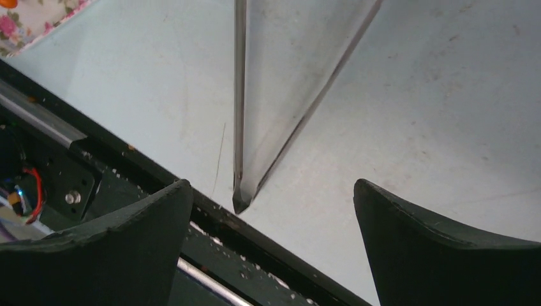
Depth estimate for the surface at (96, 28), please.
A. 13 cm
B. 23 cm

B

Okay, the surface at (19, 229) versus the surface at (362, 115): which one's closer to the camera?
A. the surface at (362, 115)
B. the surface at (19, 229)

A

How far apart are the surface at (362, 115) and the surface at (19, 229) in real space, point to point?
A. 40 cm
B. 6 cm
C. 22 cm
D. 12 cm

A

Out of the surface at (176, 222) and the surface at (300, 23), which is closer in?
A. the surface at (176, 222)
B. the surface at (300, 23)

A

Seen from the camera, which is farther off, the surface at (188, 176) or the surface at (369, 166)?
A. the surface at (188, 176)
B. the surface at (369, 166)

A

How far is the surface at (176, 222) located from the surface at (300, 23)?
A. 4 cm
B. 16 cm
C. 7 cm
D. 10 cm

B

